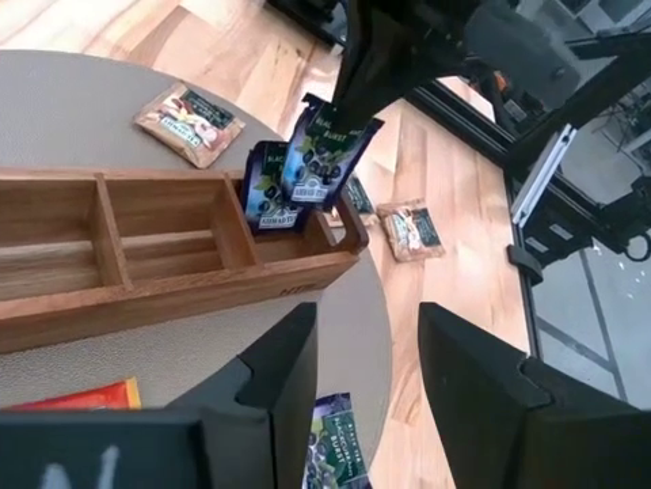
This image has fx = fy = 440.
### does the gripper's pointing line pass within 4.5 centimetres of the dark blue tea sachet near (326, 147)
Yes

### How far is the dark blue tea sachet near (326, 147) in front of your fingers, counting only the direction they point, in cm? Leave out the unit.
18.0

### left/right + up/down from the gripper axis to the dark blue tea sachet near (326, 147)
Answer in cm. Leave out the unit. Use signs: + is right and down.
[-1.3, -2.1]

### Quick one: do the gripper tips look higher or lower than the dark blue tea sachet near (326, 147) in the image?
Lower

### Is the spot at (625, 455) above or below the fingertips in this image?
Below

